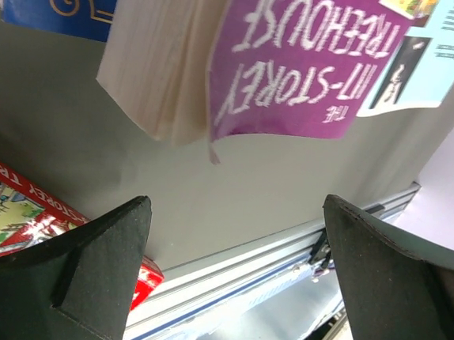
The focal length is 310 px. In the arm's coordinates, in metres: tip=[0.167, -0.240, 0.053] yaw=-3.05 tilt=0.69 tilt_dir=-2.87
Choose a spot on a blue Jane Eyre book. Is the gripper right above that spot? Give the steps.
Blue Jane Eyre book: pixel (73, 4)
Going straight down, the gripper lands at: (187, 156)
Error right in the picture: about -0.039 m
Error up in the picture: about 0.095 m
Picture right, in the arm's axes = (cos(yaw), sin(yaw)) = (cos(-3.05), sin(-3.05)) = (-0.996, -0.091)
Picture up, in the arm's axes = (-sin(yaw), cos(yaw)) = (0.091, -0.996)
Move = error right * picture right + error up * picture up = -0.039 * (-0.996, -0.091) + 0.095 * (0.091, -0.996) = (0.047, -0.091) m
New position = tip + move = (0.167, -0.240) + (0.047, -0.091) = (0.214, -0.331) m
Distance to move = sqrt(0.047^2 + (-0.091)^2) = 0.102 m
Lined up (within 0.02 m)? 0.102 >= 0.02, so no
